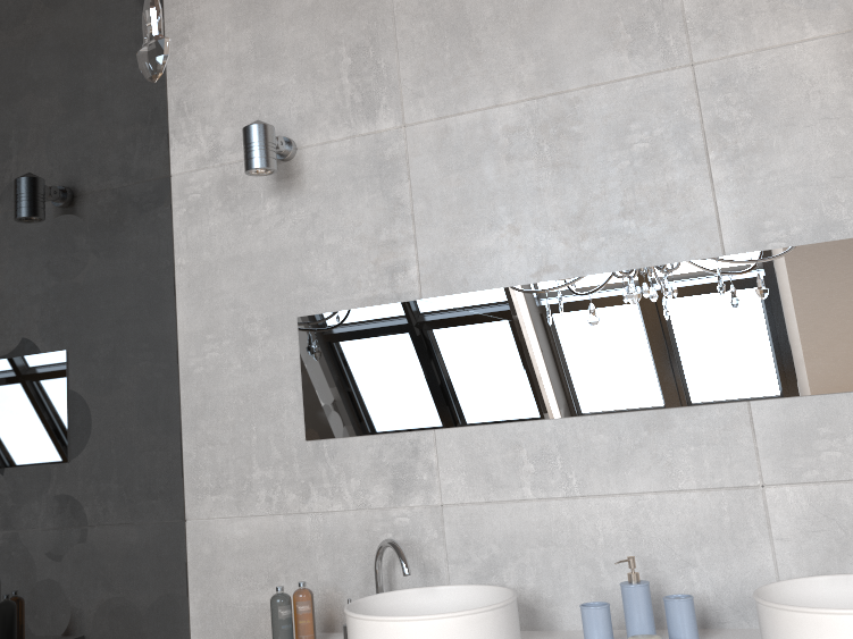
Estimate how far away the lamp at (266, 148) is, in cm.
316.8
